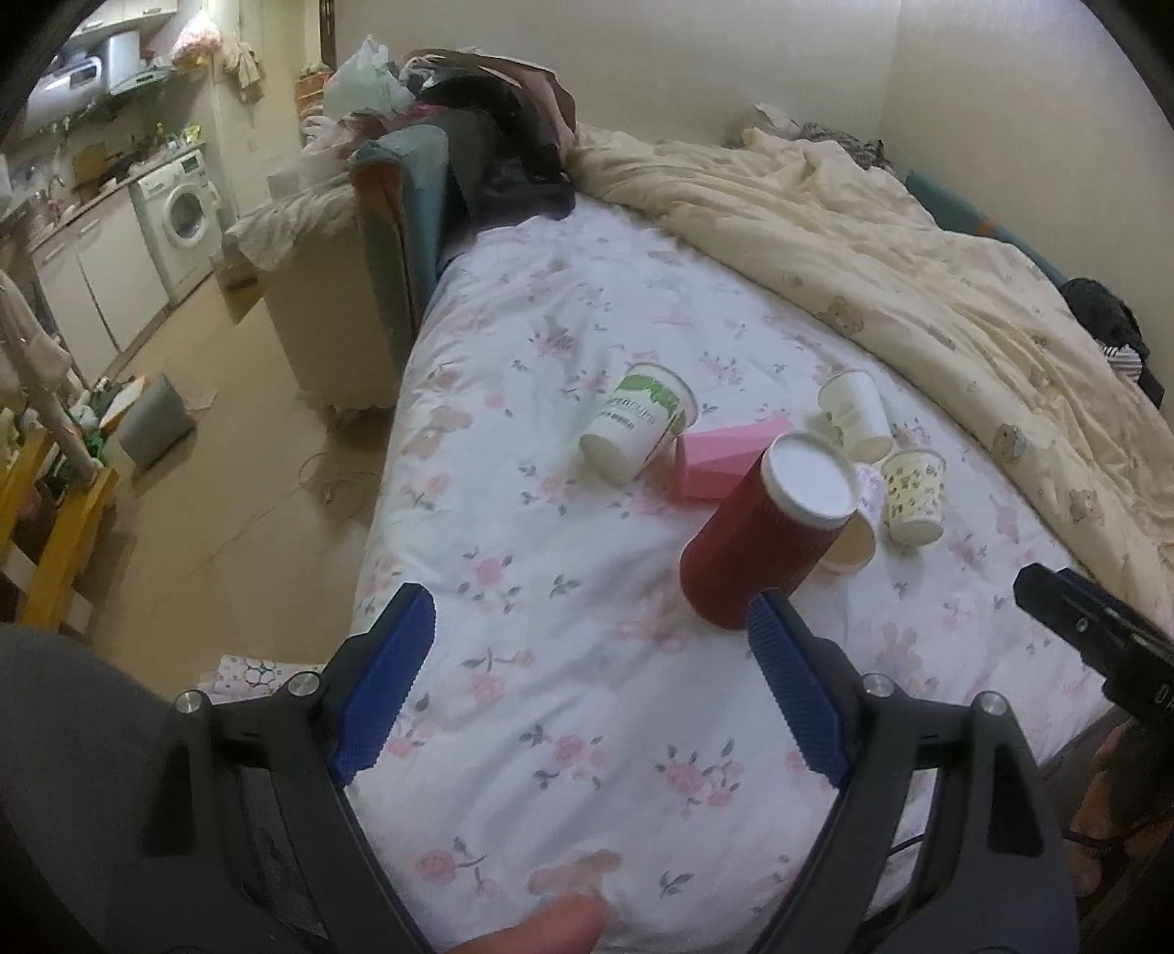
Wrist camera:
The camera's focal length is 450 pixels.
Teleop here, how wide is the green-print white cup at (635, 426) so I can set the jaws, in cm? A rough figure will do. 6
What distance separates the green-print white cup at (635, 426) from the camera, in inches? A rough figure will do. 13
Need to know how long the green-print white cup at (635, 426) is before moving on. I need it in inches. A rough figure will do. 4
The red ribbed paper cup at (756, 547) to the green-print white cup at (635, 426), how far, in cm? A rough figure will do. 14
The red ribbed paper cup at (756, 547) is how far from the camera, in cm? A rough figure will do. 23
